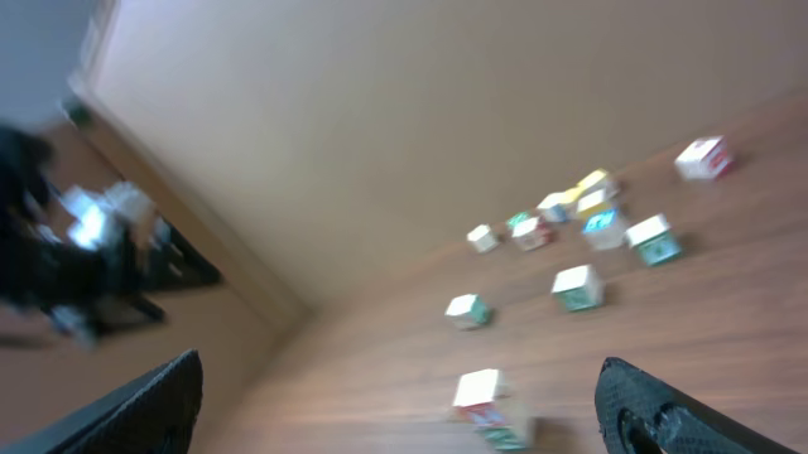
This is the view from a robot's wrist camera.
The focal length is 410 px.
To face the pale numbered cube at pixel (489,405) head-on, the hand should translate 66 mm right and 179 mm down.
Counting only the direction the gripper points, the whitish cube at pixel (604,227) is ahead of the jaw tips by 328 mm.
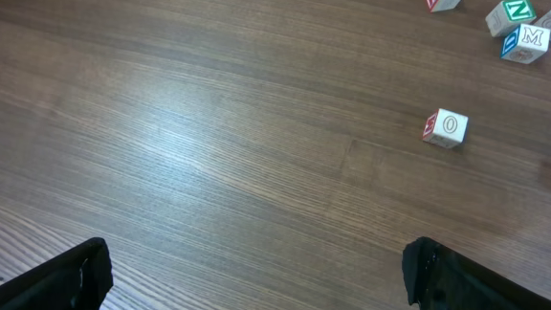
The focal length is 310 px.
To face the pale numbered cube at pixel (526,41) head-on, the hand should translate 303 mm right and 23 mm up.
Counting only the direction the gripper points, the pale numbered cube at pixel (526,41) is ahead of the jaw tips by 299 mm.
